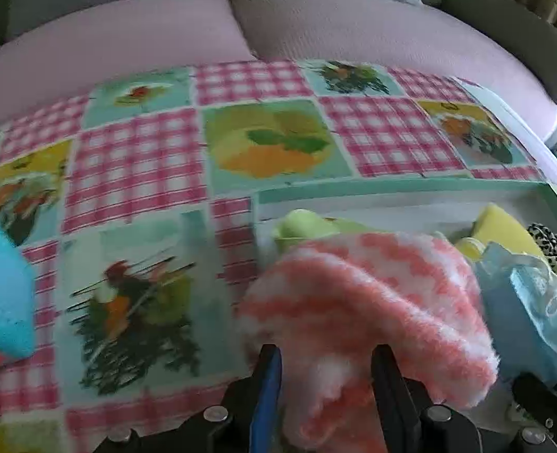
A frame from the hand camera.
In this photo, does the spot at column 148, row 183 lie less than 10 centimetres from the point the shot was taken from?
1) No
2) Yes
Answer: 1
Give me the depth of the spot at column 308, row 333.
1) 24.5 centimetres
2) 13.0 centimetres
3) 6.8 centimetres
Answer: 2
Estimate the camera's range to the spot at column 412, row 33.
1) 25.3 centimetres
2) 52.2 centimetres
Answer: 2
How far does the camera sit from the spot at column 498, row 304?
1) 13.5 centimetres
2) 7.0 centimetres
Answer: 1
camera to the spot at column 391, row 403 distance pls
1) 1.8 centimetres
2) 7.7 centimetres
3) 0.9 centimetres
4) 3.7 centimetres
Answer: 2
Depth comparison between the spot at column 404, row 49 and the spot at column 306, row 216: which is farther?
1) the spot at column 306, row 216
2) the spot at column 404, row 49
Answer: 2
